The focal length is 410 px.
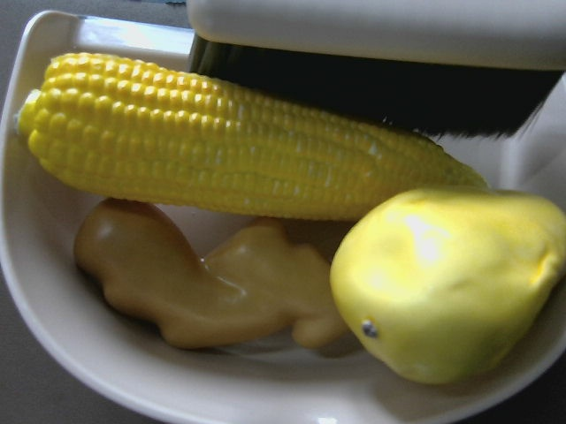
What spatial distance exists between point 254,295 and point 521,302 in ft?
0.28

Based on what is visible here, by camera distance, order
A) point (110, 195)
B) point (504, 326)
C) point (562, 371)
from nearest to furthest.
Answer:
1. point (504, 326)
2. point (110, 195)
3. point (562, 371)

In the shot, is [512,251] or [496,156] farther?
[496,156]

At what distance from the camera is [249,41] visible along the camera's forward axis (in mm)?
127

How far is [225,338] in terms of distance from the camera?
153mm

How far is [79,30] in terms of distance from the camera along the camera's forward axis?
0.19 metres

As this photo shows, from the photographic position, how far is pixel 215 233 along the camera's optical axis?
0.19 metres

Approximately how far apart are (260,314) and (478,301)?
0.07 m

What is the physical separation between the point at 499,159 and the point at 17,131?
0.686 feet

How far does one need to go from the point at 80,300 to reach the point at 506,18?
172mm

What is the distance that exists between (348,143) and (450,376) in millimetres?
83

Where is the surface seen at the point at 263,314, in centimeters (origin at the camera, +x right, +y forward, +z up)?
(-0.7, 15.2, -3.7)

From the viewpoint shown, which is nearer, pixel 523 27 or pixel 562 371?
pixel 523 27

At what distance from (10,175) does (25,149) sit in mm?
11

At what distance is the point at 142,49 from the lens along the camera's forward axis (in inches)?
7.53

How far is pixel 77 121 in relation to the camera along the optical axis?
130 millimetres

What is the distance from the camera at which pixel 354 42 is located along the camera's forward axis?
0.13m

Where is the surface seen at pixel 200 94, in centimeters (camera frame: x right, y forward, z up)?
(-2.8, 13.8, 4.0)

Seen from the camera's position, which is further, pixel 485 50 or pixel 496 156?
pixel 496 156

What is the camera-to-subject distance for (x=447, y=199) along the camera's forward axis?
0.13 meters

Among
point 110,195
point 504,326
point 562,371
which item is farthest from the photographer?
point 562,371

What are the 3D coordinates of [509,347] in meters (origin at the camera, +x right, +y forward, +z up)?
(0.069, 0.125, -0.041)

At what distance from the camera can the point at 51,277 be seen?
0.479 ft
